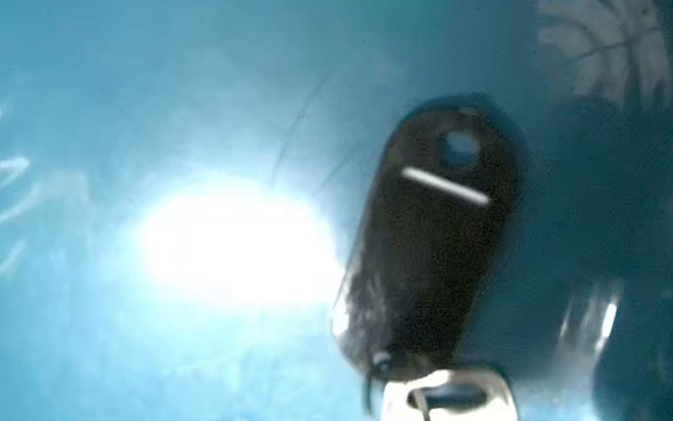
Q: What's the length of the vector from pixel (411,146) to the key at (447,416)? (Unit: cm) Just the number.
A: 4.8
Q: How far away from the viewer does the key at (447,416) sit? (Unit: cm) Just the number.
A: 10.6
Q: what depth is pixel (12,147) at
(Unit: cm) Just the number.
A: 10.3
